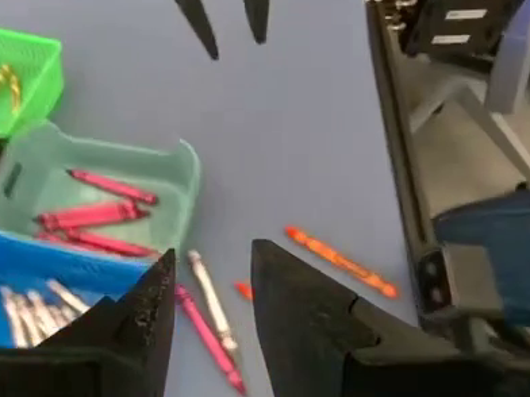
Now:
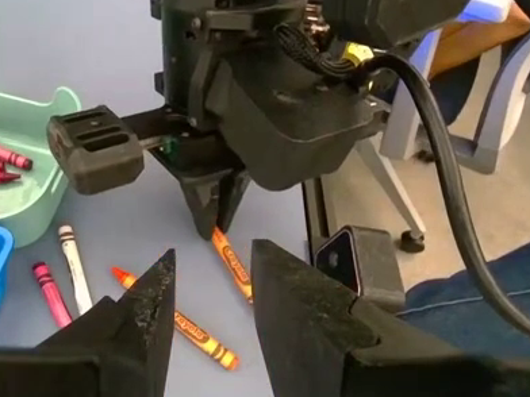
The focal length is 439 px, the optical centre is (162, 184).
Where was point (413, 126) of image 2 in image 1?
[522, 74]
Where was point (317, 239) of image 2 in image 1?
[415, 243]
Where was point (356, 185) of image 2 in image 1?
[459, 135]
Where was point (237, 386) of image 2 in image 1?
hidden
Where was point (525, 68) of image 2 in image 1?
out of view
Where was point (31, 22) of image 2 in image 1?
[134, 65]
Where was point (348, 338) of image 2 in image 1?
on the gripper
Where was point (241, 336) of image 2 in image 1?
hidden
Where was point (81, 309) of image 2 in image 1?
[216, 321]
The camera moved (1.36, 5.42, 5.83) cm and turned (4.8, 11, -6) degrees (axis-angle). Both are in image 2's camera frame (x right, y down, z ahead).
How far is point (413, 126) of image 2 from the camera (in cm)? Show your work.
Same point in image 1: (522, 74)
Lens distortion: too large to triangulate
Estimated depth ~ 84.0 cm
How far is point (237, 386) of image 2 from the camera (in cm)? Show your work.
Same point in image 1: hidden, so can't triangulate
Estimated depth ~ 24.2 cm
